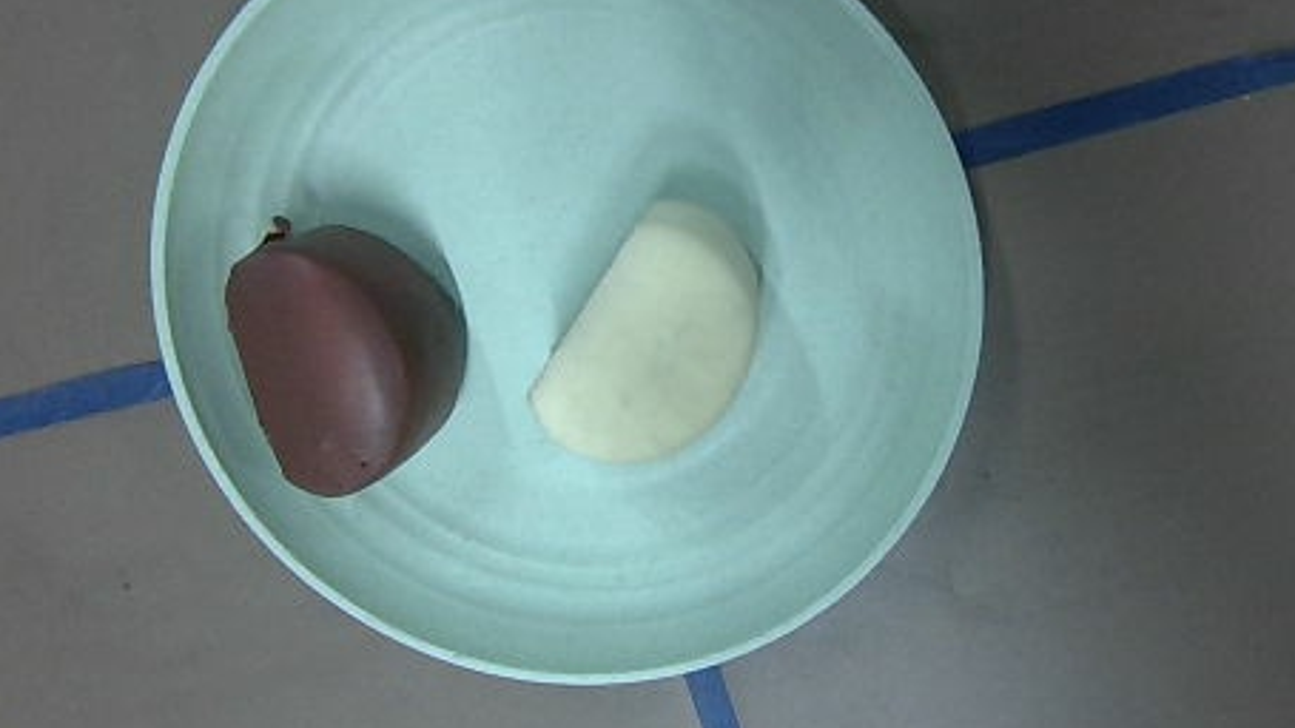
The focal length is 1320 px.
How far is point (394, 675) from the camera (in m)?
0.37
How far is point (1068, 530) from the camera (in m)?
0.36
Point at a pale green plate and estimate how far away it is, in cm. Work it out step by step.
Pixel: (505, 61)
Opposite edges: (152, 277), (980, 277)
Size in pixels = 980 - 152 = 828 px
Physical size: about 19.8 cm
Distance = focal length * physical size / size in pixels = 1320 * 19.8 / 828 = 31.6 cm
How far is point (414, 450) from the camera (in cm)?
32.7
